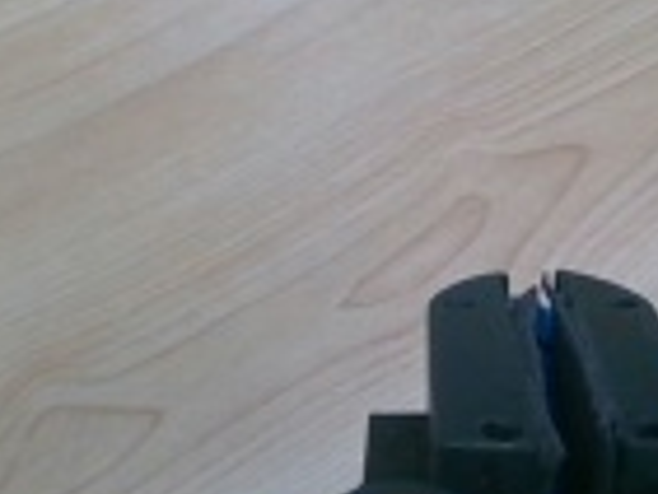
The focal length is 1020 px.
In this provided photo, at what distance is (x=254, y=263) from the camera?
0.624ft

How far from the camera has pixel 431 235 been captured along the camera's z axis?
19.4 cm

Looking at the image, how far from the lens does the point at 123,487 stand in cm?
16.8

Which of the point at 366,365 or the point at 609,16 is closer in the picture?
the point at 366,365

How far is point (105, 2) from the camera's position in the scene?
22.4cm

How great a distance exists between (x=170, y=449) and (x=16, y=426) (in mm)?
26

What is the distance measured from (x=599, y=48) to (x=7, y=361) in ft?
0.449

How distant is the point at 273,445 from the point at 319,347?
20mm

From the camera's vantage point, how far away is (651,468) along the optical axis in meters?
0.075

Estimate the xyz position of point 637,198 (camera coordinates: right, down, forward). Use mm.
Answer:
(62, -10, 199)

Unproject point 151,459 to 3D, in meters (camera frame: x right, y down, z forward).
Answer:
(-0.029, 0.035, 0.170)

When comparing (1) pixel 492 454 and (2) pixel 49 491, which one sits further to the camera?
(2) pixel 49 491

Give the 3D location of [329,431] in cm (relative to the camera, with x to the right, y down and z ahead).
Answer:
(0.0, 3.2, 17.3)

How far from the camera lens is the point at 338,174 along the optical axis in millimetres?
201

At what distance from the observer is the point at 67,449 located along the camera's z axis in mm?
171

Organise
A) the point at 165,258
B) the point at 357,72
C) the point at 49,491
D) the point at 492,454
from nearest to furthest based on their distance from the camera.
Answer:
1. the point at 492,454
2. the point at 49,491
3. the point at 165,258
4. the point at 357,72

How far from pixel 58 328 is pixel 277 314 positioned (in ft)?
0.126

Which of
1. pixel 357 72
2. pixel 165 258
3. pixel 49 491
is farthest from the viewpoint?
pixel 357 72

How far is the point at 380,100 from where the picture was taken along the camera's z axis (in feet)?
0.693

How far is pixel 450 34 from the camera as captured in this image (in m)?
0.221

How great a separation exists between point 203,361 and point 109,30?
8.0 cm
